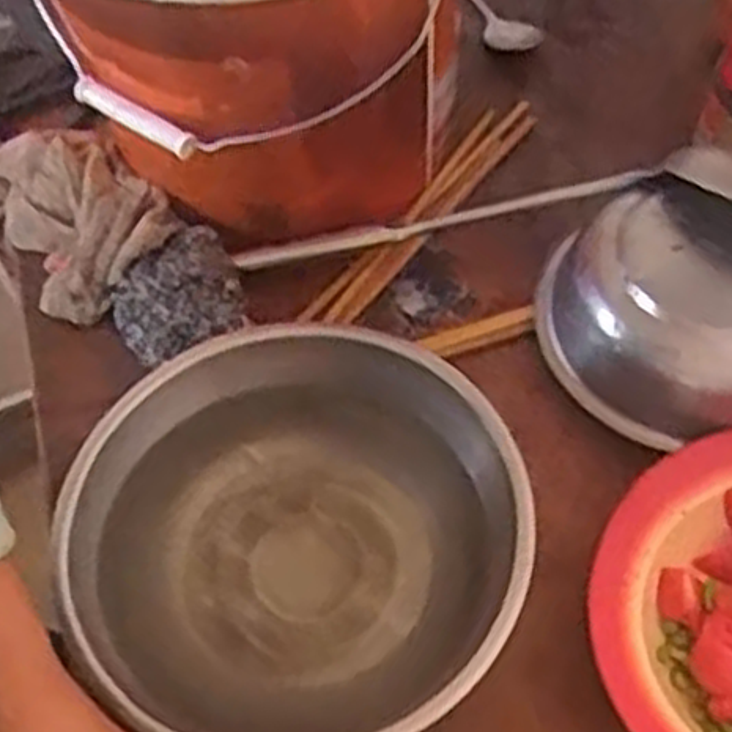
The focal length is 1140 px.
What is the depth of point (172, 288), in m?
0.649
